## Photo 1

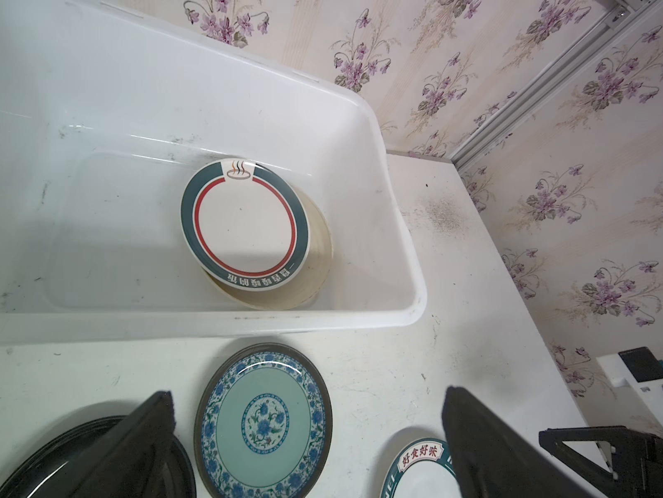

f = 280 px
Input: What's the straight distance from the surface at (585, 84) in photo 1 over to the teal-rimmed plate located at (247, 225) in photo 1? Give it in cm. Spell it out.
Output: seventy-four centimetres
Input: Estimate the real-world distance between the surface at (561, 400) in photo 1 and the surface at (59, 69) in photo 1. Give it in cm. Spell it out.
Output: ninety-one centimetres
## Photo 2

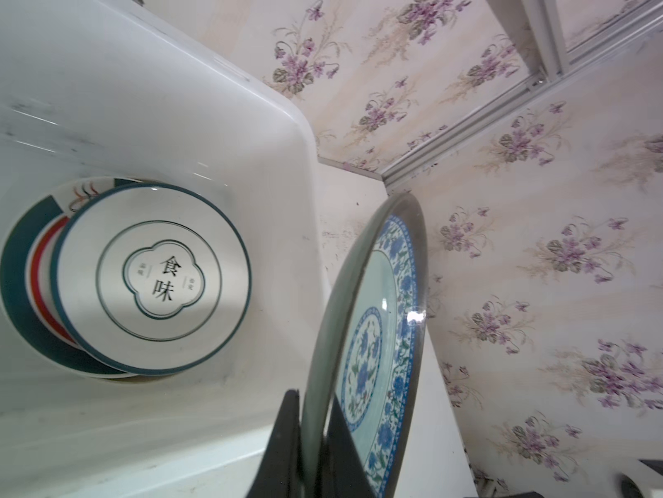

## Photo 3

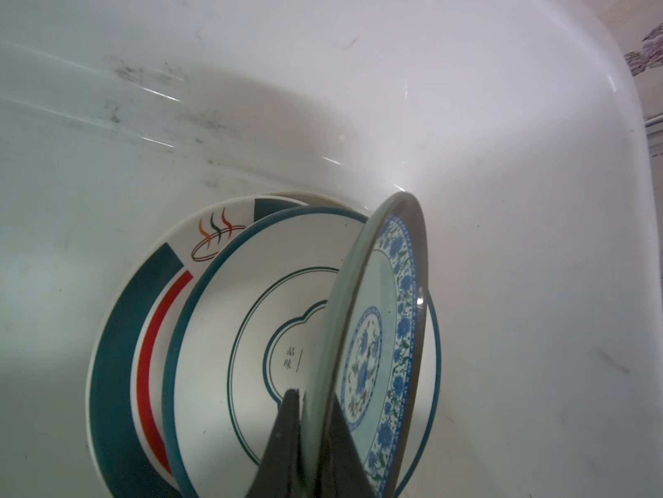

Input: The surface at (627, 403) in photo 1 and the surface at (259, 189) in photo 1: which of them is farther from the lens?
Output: the surface at (627, 403) in photo 1
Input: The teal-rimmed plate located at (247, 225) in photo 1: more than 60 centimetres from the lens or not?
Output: nope
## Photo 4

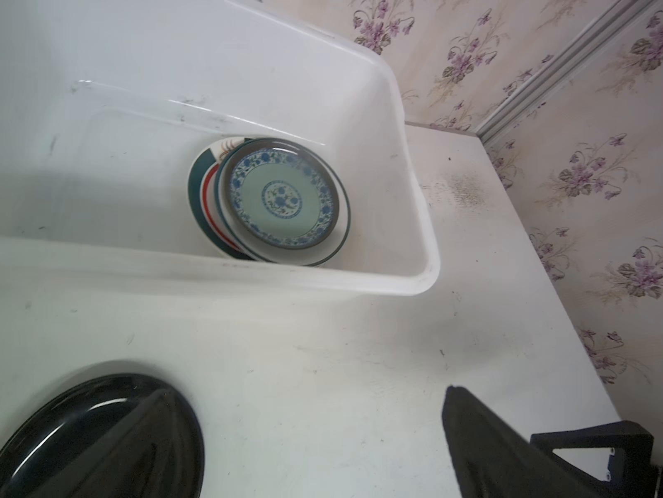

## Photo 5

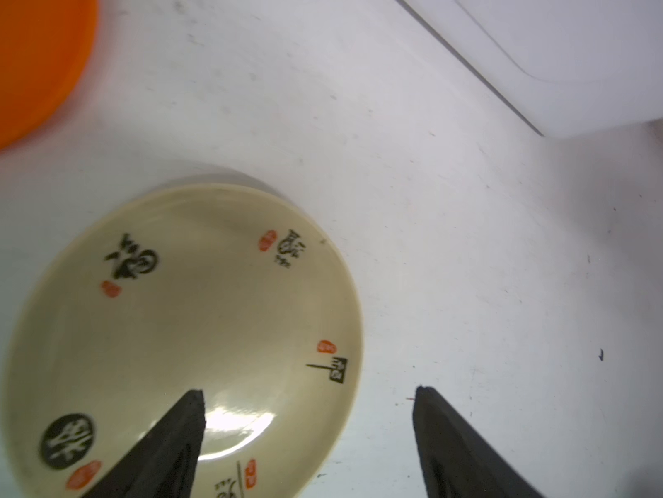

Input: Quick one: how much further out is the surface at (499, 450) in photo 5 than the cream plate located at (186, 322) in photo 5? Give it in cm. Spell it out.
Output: twelve centimetres
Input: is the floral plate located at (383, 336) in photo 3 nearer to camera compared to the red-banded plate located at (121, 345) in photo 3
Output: nope
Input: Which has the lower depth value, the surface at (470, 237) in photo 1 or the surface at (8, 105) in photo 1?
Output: the surface at (8, 105) in photo 1
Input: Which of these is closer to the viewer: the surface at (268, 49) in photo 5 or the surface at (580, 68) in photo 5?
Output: the surface at (268, 49) in photo 5
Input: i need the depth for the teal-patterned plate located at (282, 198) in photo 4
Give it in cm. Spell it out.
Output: thirty-seven centimetres
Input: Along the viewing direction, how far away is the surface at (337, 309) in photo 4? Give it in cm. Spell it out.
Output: thirty-seven centimetres
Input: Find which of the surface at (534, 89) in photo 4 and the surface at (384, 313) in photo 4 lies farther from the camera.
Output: the surface at (534, 89) in photo 4
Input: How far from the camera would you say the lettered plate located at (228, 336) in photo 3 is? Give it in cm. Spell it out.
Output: fifteen centimetres
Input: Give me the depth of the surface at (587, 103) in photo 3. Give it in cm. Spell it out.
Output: seventeen centimetres
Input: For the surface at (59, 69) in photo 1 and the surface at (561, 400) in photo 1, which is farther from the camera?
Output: the surface at (561, 400) in photo 1
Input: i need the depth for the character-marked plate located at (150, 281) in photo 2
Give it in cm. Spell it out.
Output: twenty-seven centimetres
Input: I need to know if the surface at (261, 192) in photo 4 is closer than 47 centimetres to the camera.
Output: yep
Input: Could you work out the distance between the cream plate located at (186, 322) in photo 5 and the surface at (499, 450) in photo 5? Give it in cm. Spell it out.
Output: twenty-eight centimetres
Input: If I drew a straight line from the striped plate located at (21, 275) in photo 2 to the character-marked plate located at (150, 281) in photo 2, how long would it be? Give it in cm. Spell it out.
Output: nine centimetres
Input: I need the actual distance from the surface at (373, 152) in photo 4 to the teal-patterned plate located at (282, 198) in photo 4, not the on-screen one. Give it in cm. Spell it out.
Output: fourteen centimetres
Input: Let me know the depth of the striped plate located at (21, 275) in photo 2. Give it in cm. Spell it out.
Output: twenty centimetres
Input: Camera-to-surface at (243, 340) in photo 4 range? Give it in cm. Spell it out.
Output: thirty-one centimetres
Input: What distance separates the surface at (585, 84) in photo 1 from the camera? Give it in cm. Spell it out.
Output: sixty-one centimetres
